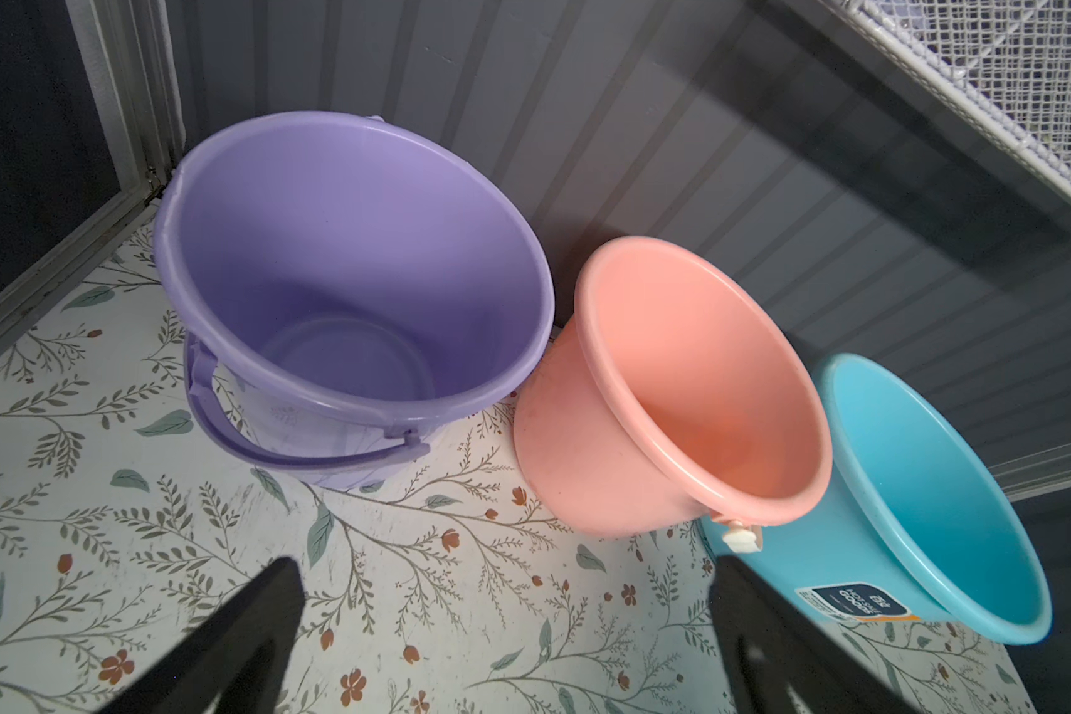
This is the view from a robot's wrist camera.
Input: Looking at the picture, what's the actual width of the purple bucket seen at column 355, row 271 (mm)? Reply in plain English.
Output: Side to side, the width of the purple bucket seen at column 355, row 271 is about 199 mm.
Input: Distance from the purple bucket seen at column 355, row 271 to the labelled blue bucket seen at column 911, row 545 (mm)? Reply in plain English.
Output: As the crow flies, the labelled blue bucket seen at column 911, row 545 to the purple bucket seen at column 355, row 271 is 444 mm.
